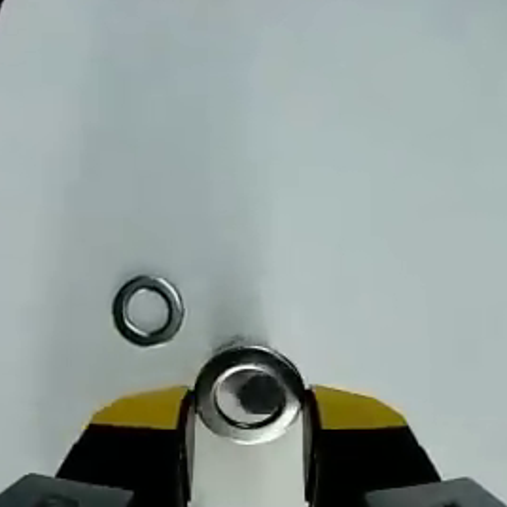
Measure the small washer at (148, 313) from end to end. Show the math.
Physical size ≈ 3.6 cm
Endpoints: (136, 276), (158, 343)
Size in the image = √((158 − 136)² + (343 − 276)²) = 71 px
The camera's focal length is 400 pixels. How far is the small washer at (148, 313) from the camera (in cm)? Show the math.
Depth = focal length × physical size ÷ size in the image = 400 × 3.6 ÷ 71 = 20.3 cm
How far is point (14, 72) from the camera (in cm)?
22.2
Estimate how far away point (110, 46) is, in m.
0.233
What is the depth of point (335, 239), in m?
0.218
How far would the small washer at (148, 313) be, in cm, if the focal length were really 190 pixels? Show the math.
Depth = focal length × physical size ÷ size in the image = 190 × 3.6 ÷ 71 = 9.6 cm
